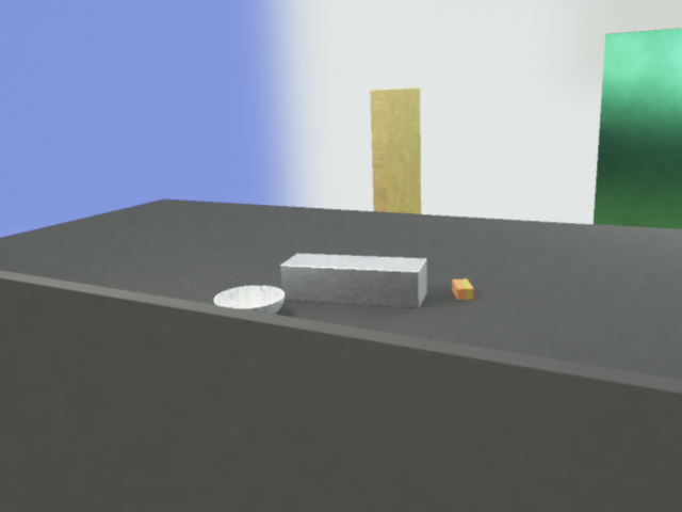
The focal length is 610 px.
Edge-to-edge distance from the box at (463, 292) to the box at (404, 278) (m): 0.044
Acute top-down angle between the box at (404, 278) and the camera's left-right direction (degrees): 17
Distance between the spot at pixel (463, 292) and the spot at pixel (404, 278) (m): 0.104
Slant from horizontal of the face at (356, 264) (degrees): 1
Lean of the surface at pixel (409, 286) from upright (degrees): 0
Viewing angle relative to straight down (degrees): 75
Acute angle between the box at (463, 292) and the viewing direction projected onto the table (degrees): 1
